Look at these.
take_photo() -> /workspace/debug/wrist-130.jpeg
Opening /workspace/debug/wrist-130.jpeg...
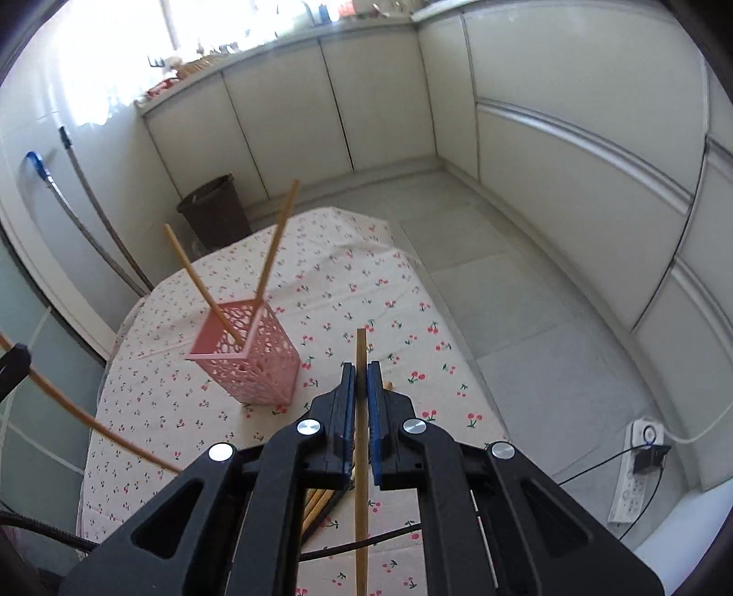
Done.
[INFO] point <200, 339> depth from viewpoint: 247 mm
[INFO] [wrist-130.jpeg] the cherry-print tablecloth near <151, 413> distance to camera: 309 mm
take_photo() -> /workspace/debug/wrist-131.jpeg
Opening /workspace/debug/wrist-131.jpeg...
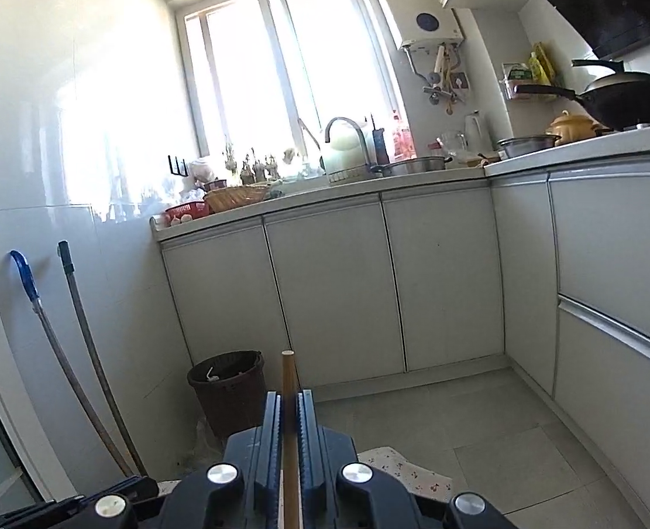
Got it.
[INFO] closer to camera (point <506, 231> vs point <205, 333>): Point <506, 231>
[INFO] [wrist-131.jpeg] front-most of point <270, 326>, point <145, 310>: Point <145, 310>
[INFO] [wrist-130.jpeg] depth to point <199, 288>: 268 mm
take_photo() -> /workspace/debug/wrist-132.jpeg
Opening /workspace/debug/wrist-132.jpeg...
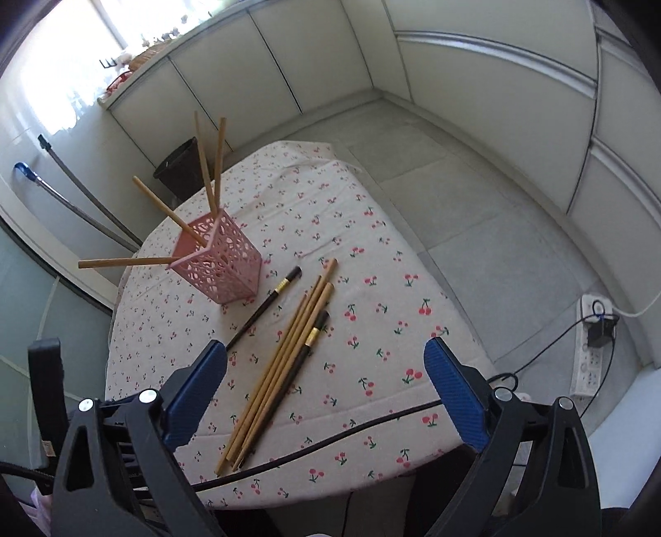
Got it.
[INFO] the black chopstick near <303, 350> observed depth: 252 mm
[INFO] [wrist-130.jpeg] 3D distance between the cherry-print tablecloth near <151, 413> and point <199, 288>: 228 mm
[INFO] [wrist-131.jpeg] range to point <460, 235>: 1196 mm
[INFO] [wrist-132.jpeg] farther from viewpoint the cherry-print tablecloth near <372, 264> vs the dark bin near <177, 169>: The dark bin
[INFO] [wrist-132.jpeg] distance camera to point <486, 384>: 71 mm
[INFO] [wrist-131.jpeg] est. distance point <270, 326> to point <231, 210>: 429 mm
